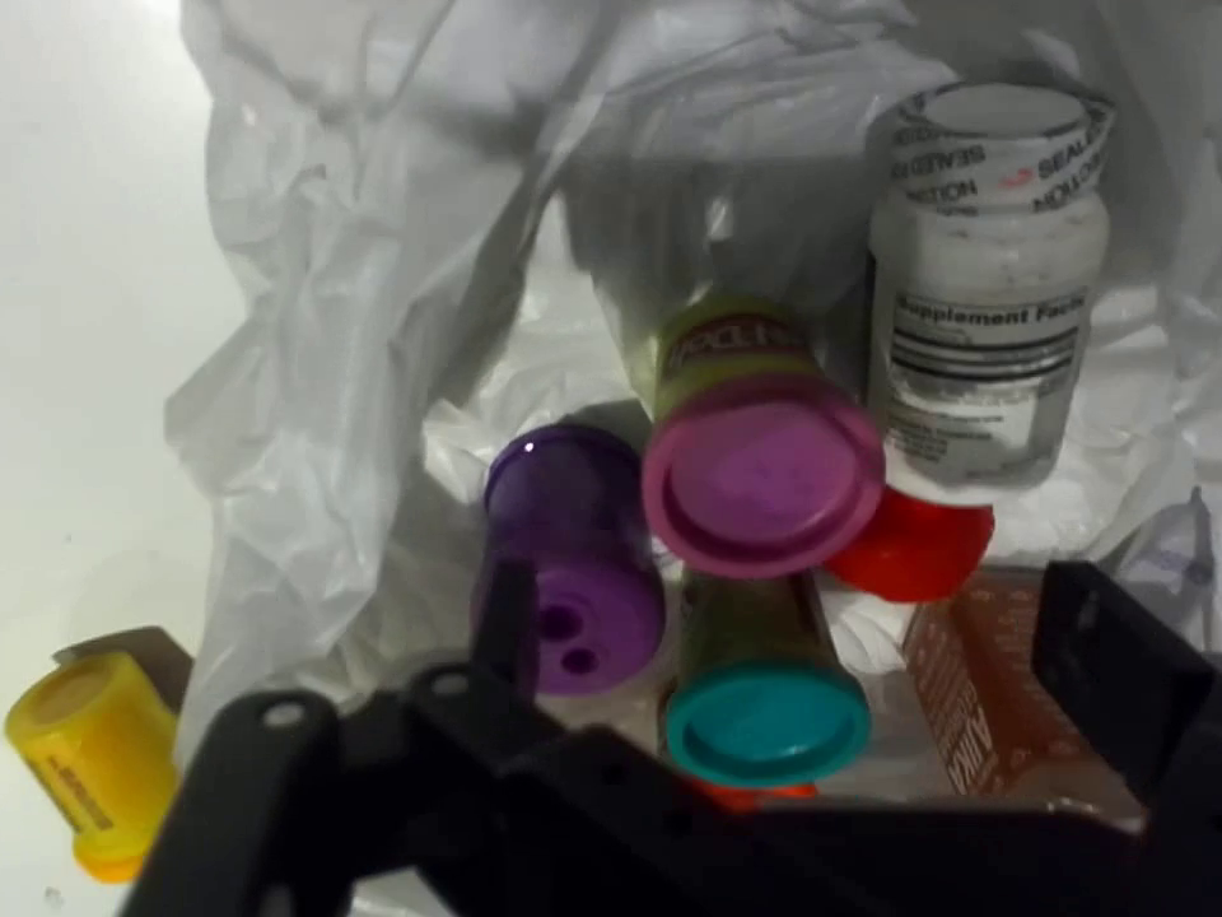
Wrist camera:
Q1. Tell me the coordinates of the white bottle in the camera's frame of reference, where the axes are x forward, y left, z up, in inches.
A1. (6.8, -2.8, 1.8)

